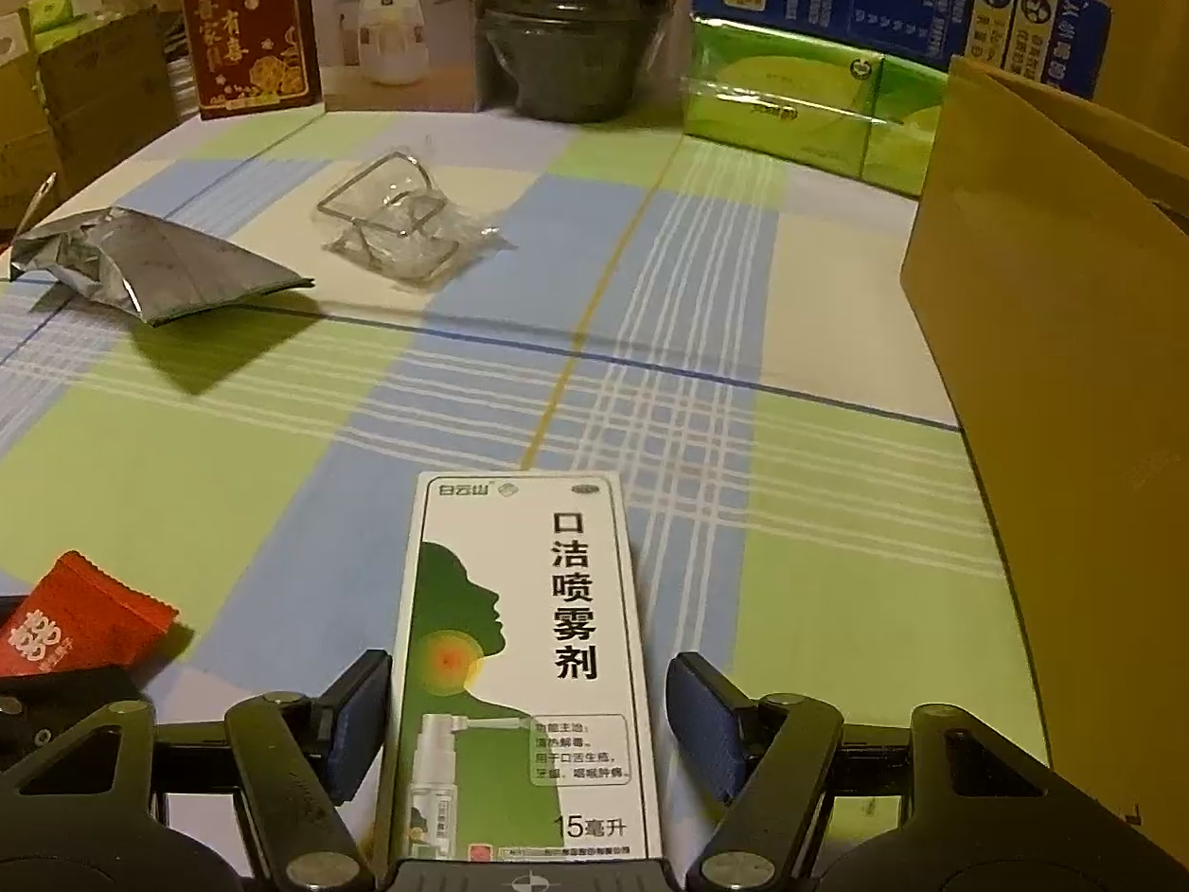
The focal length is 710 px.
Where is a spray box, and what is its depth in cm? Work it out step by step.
Location: (527, 666)
Endpoints: (393, 667), (642, 667)
Span in pixels = 642 - 393 = 249 px
Actual span ≈ 4.9 cm
Distance = focal length × actual span / span in pixels = 710 × 4.9 / 249 = 14.0 cm
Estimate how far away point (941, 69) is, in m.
0.340
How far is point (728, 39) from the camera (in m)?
0.390
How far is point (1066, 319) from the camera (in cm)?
16.8
